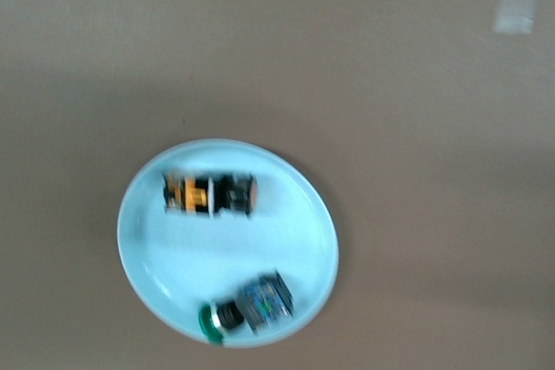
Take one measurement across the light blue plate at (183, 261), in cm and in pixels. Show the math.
True span ≈ 18.5 cm
Edge pixels: (118, 243), (337, 243)
Apparent span = 337 - 118 = 219 px
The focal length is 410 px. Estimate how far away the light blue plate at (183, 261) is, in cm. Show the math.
Distance from the camera = focal length × true span / apparent span = 410 × 18.5 / 219 = 34.6 cm
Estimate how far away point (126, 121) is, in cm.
32.1
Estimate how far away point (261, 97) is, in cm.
30.9
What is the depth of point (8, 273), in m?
0.38
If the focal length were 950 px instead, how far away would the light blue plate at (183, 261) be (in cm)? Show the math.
Distance from the camera = focal length × true span / apparent span = 950 × 18.5 / 219 = 80.3 cm
